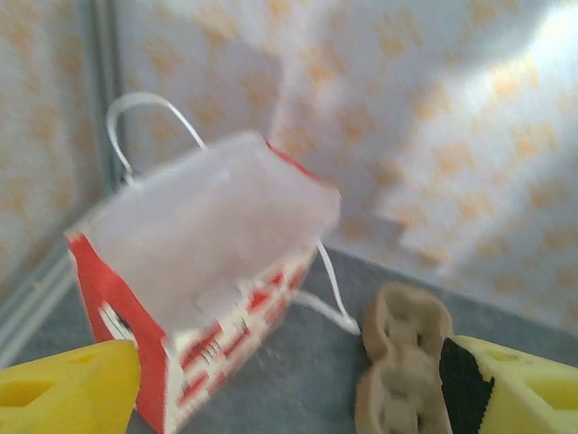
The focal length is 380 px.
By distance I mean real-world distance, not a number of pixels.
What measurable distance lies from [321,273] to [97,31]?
46.8 centimetres

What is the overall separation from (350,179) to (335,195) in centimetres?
24.4

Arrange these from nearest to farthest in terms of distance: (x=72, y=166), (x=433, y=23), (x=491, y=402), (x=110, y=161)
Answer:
1. (x=491, y=402)
2. (x=433, y=23)
3. (x=72, y=166)
4. (x=110, y=161)

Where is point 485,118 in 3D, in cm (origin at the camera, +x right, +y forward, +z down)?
(24.9, 47.8, -12.5)

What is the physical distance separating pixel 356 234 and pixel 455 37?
340 mm

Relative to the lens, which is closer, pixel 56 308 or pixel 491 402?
pixel 491 402

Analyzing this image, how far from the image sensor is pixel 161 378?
0.918 ft

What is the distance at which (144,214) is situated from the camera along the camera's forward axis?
31.8cm

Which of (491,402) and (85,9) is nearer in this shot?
(491,402)

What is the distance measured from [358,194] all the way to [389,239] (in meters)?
0.109

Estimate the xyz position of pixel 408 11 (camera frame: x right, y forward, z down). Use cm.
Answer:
(13.2, 41.7, -22.7)

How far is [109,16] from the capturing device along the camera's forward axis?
0.477 meters

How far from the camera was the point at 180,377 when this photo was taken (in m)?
0.301

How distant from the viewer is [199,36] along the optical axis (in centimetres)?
48.7

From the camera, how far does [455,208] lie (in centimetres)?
58.1

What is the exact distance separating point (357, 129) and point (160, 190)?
1.011 ft

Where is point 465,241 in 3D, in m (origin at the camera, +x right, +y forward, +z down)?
(0.290, 0.620, 0.041)

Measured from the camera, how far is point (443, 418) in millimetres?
424

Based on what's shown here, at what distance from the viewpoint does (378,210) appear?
24.30 inches

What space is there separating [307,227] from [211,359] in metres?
0.151

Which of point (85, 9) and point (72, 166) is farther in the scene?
point (72, 166)

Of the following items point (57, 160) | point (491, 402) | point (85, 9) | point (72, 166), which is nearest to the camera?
point (491, 402)

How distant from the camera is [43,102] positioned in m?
0.450
